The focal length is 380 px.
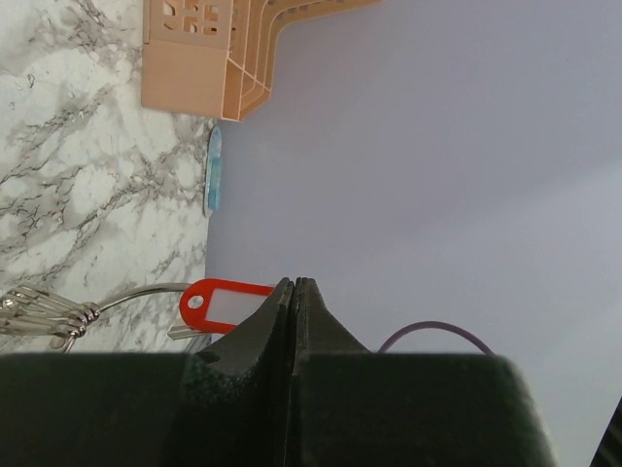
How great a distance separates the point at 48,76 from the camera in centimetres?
26.8

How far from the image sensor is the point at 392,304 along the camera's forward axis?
2.577ft

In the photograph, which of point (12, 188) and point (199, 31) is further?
point (199, 31)

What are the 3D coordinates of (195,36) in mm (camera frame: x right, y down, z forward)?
(-121, -206, 385)

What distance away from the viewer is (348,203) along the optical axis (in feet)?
2.471

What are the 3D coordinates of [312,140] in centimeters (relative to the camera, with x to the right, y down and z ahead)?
(-0.4, -18.8, 73.3)

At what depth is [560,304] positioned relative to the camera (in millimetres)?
760

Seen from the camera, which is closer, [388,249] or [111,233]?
[111,233]

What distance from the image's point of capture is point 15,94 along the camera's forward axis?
0.243m

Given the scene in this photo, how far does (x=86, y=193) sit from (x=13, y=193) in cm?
8.0

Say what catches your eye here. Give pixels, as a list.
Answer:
- thin silver keyring (147, 290)

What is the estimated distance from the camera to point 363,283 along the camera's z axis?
78.2 cm

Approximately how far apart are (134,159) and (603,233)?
81.5 centimetres

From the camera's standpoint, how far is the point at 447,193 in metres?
0.731

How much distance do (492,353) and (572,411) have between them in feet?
0.757

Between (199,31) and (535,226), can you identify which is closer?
(199,31)

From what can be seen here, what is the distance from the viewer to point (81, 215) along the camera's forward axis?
330 millimetres

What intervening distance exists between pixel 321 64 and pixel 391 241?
361mm
